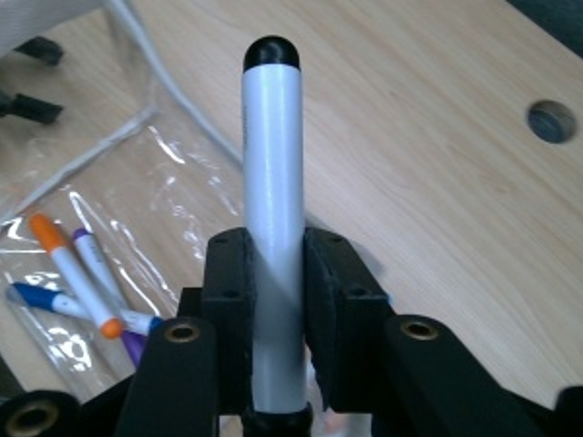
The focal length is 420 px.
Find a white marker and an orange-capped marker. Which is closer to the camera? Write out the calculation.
White marker: pixel (271, 78), depth ≈ 10.7 cm
Orange-capped marker: pixel (100, 307), depth ≈ 31.3 cm
Compare the depths: 10.7 < 31.3
Closer: white marker
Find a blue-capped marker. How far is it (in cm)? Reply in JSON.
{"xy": [49, 300], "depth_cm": 32.1}
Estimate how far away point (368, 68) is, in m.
0.42
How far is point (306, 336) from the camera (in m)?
0.10
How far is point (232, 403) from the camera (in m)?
0.08
